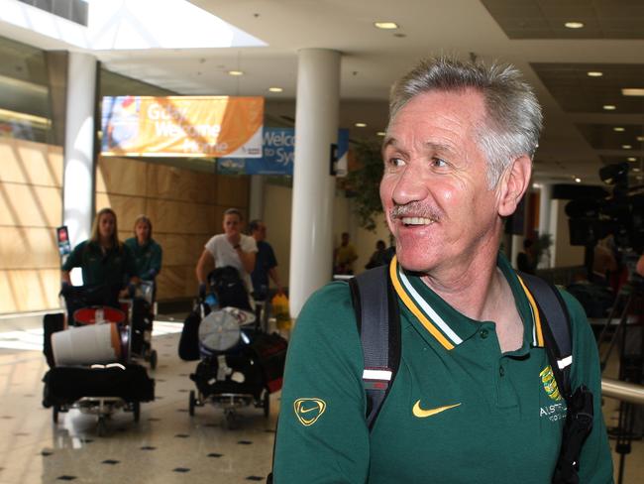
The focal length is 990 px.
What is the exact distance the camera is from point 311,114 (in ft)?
50.1

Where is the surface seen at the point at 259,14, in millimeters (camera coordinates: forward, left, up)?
(12930, 818, 2958)

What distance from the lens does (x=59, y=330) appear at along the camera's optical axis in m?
8.63

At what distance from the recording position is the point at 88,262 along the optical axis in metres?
9.98

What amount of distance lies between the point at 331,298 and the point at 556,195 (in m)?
45.5

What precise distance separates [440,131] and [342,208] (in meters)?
30.3

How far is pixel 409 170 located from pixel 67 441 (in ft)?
21.0

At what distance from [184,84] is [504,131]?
1785cm

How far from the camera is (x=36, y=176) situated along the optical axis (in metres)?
15.9

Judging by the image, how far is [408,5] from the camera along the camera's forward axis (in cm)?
1204

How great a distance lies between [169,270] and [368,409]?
1908cm

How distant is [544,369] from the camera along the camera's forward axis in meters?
1.59

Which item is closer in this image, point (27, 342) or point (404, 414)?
point (404, 414)

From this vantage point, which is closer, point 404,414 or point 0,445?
point 404,414

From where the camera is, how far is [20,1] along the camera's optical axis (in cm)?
1421

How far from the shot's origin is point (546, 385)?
1.58 meters

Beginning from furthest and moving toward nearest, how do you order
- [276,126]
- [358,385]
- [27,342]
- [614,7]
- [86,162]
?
[276,126]
[86,162]
[27,342]
[614,7]
[358,385]

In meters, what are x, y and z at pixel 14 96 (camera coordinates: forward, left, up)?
(15.23, 4.71, 2.22)

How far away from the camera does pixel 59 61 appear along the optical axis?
16375 millimetres

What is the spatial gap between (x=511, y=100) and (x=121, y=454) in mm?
5952

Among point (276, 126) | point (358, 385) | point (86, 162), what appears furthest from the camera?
point (276, 126)

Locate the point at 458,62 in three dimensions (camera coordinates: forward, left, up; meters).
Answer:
(1.61, -0.22, 0.29)
